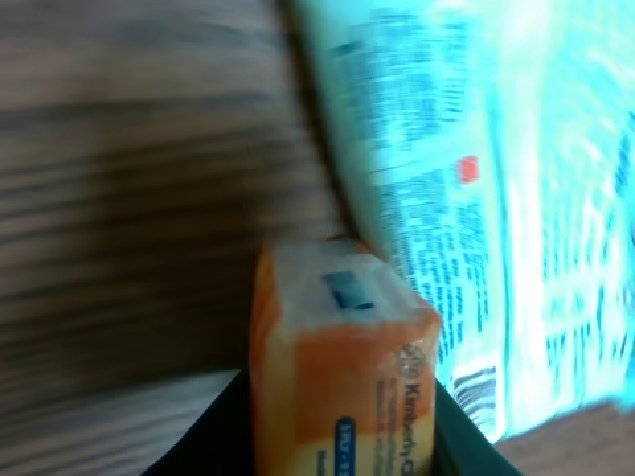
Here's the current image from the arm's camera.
Question: Is it the spot at column 394, row 358 or the spot at column 45, row 61 that's closer to the camera?
Answer: spot at column 394, row 358

Question: Is the spot at column 408, row 130 less than 5 cm away from where the picture was taken?
Answer: no

Question: Looking at this photo, is the spot at column 491, row 358 or the spot at column 53, row 144 farther from where the picture was taken?
Answer: spot at column 491, row 358

Question: depth of the spot at column 289, row 35
I need it in centimeters. Roughly is fine. Number only.
Answer: 9

Question: Using depth, how far is the spot at column 394, row 358 from the spot at column 53, row 144? I need it in centimeters. Roughly is fine. Number only.
Answer: 8

Question: From the viewpoint of this shot, is the spot at column 11, row 365 under 4.3 cm away?
Answer: no

